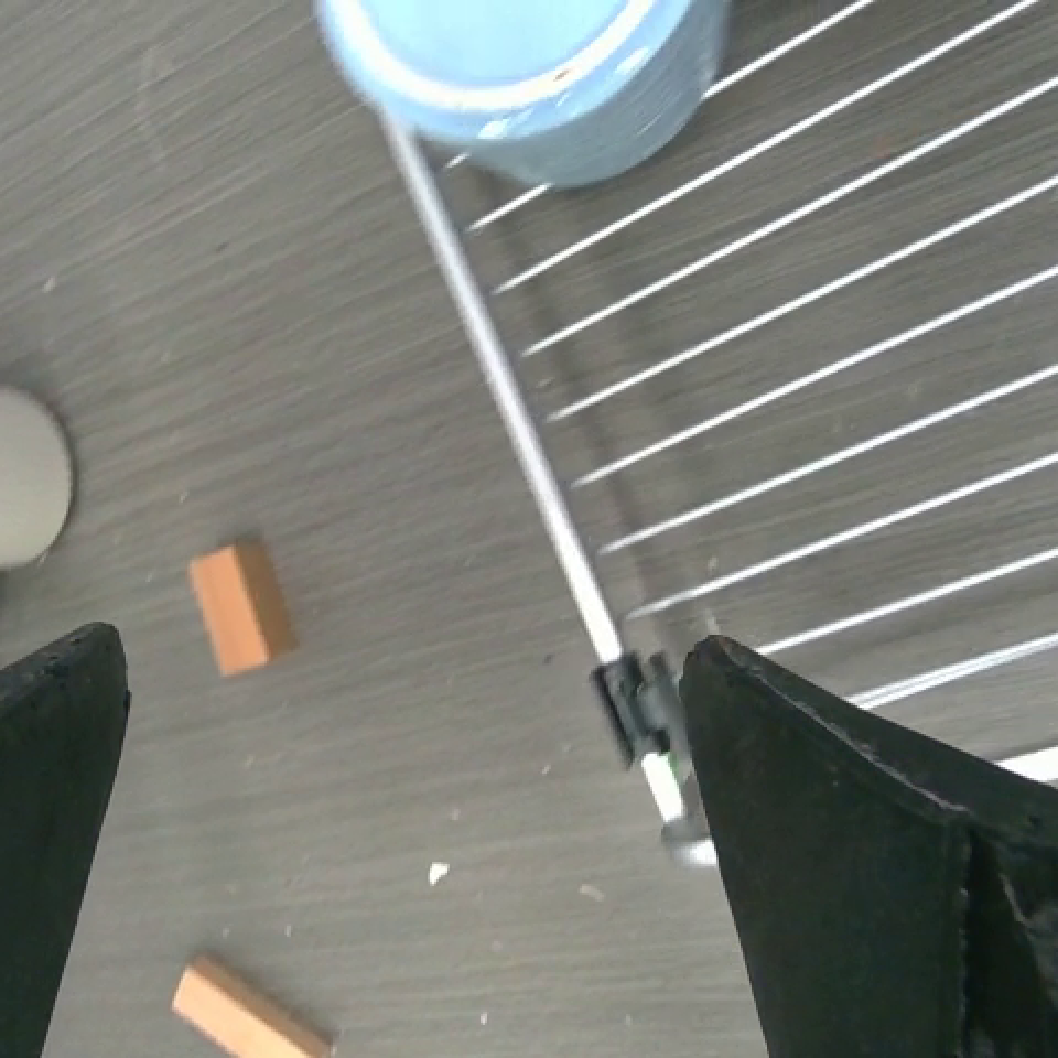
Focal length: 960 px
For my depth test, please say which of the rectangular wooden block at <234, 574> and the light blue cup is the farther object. rectangular wooden block
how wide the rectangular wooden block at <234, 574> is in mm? 34
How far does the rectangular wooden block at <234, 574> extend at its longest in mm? 50
